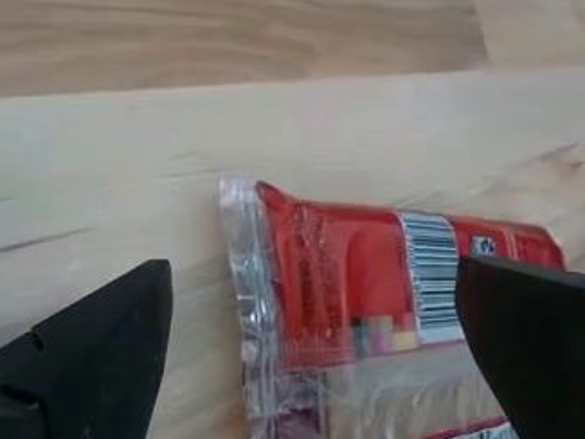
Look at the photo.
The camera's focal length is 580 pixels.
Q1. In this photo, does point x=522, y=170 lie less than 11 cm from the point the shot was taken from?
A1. no

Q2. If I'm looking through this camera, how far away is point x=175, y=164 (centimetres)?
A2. 14.3

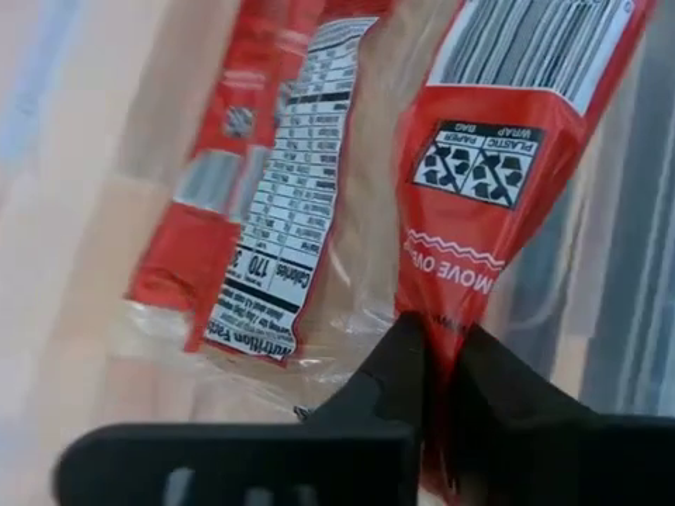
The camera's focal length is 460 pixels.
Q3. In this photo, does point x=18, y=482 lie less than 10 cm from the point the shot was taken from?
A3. no

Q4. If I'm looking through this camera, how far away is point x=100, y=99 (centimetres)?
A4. 25.0

